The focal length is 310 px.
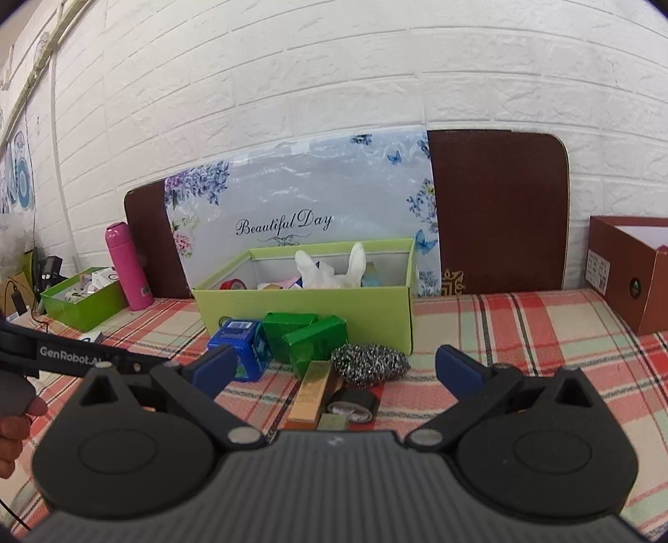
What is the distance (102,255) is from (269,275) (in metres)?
0.577

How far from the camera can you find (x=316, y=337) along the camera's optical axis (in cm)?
30.8

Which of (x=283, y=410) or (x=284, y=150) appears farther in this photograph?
(x=284, y=150)

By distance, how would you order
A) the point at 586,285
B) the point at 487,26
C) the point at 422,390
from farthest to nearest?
1. the point at 586,285
2. the point at 487,26
3. the point at 422,390

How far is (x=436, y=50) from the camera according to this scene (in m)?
0.350

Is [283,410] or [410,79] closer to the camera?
[283,410]

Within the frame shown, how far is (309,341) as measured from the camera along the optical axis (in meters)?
0.304

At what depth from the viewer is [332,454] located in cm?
5.2

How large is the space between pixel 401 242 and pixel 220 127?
1.210 feet

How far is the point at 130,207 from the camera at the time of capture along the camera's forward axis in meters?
0.584

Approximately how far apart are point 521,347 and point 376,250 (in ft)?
0.809

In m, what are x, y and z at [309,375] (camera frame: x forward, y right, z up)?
(0.291, -0.025, -0.101)

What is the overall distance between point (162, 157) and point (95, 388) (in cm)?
61.1

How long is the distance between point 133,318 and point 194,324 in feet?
0.610

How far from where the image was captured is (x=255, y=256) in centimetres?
52.1

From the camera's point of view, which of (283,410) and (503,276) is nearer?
(283,410)

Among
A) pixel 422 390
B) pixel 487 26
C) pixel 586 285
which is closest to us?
pixel 422 390

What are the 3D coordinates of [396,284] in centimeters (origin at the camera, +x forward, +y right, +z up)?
(46.2, 9.2, -1.8)

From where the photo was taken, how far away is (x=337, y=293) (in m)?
0.322

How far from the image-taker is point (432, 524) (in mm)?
34

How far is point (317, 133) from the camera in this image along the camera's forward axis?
0.446m

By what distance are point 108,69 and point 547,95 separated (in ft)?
3.018

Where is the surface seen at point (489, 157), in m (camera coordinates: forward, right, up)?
(0.372, 0.214, 0.159)
